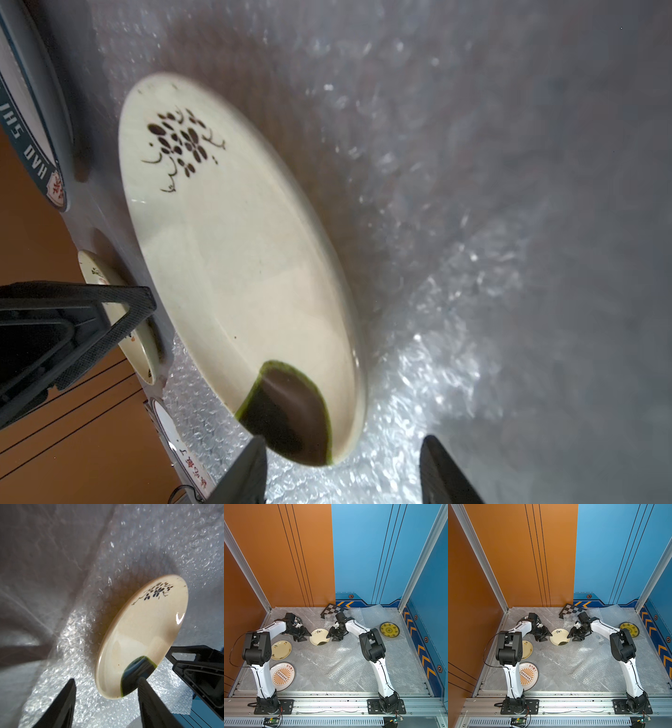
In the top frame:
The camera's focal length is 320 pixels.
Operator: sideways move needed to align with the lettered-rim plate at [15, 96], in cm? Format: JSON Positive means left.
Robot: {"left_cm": 31.2}
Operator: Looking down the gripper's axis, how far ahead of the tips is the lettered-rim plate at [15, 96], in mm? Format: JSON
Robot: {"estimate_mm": 269}
